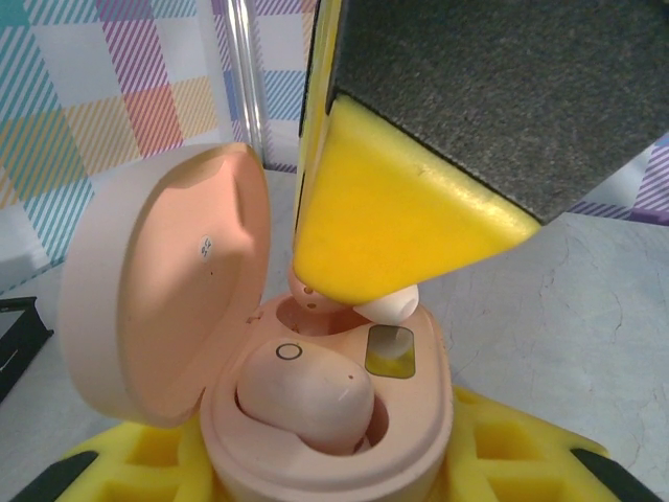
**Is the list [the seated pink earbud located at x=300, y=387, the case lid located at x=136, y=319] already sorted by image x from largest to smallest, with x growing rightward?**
Yes

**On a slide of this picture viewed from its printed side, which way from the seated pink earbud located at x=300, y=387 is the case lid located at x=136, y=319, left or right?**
Left

